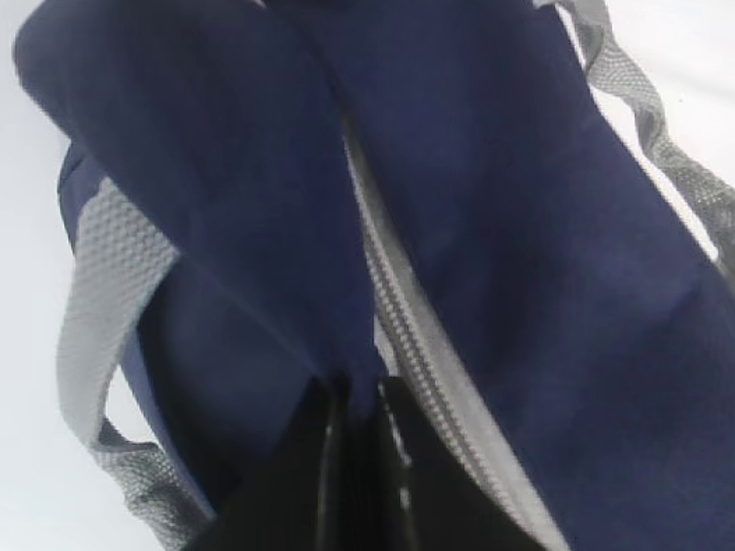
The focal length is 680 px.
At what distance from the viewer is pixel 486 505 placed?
0.080 metres

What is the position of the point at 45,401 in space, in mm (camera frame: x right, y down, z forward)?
(-156, 61, 333)

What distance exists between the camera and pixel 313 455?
0.090 metres

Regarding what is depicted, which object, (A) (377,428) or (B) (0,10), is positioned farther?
(B) (0,10)

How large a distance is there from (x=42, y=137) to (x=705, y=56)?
1.154 feet

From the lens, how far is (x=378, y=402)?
10.7cm

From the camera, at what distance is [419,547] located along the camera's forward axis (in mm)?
71

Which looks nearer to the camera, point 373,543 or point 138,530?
point 373,543

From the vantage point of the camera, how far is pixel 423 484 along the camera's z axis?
0.084 metres

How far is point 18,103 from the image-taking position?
13.42 inches

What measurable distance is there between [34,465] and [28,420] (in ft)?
0.070

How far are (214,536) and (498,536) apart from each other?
3.0cm

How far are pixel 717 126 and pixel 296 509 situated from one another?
37.1 cm

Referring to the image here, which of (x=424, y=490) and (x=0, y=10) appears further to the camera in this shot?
(x=0, y=10)

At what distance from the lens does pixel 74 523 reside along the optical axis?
330mm

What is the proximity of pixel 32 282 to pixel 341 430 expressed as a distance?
289 millimetres

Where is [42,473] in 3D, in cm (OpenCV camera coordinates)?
(-15.6, 9.5, 33.1)

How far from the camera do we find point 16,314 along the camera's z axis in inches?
13.18

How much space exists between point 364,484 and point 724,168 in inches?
13.36

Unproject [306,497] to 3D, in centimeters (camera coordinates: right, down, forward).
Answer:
(-0.7, 2.6, 8.0)

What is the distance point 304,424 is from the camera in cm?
9.8
